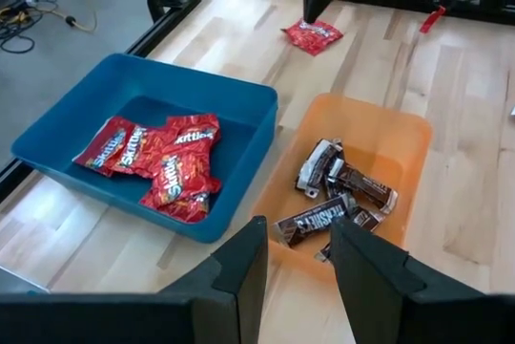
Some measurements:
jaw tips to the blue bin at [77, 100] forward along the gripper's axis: 303 millimeters.
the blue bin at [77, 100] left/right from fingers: 260 millimeters left.
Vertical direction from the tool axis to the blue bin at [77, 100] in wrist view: Up.
